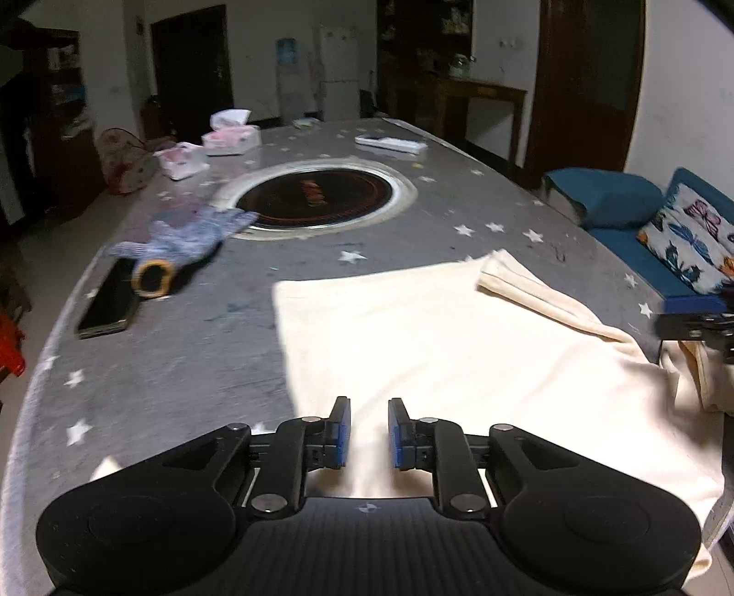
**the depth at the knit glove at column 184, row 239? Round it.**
approximately 0.35 metres

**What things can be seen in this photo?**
There is a cream cloth, a dark phone, a crumpled blue-grey cloth, tissue boxes, a white remote-like object and a blue sofa with a patterned cushion.

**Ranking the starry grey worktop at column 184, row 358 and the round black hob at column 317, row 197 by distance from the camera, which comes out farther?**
the round black hob

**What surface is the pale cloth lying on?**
A grey table with white stars

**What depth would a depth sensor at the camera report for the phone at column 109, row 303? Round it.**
approximately 0.28 metres

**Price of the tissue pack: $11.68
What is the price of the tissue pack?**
$11.68

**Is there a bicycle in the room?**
No, there is no bicycle in view.

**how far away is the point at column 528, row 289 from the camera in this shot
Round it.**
approximately 0.27 metres

